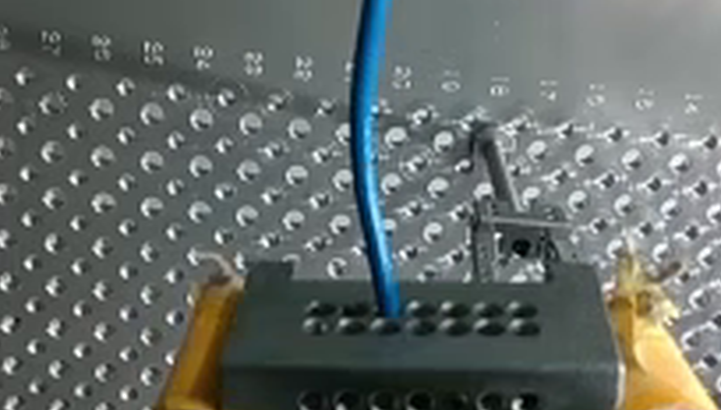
Judging from the image, how far is the spot at column 118, row 387 from the clip at column 514, row 245? In centimetres, please.
22.8 cm
Judging from the image, how far is the spot at column 517, row 383 from the spot at column 199, row 182? In centimetres, please.
34.8 cm
Judging from the image, how far is the spot at column 213, row 8 from the spot at column 72, row 104? In centimetres, please.
7.1 cm
